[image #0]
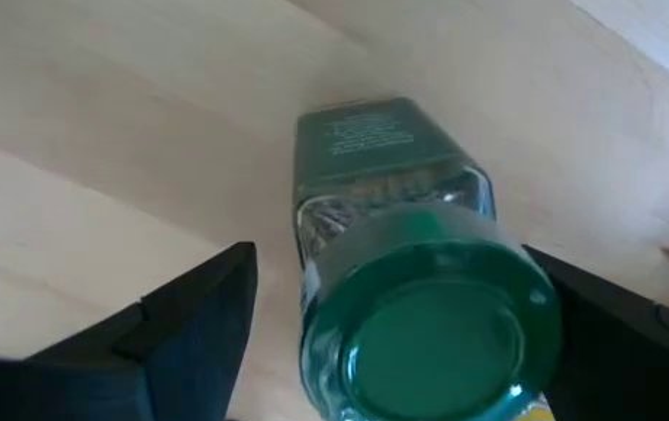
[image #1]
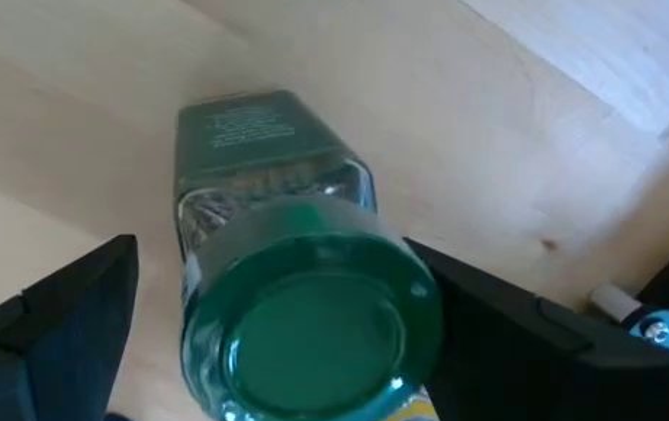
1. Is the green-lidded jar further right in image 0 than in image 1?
Yes.
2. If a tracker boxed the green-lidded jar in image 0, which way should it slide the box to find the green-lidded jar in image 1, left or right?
Left.
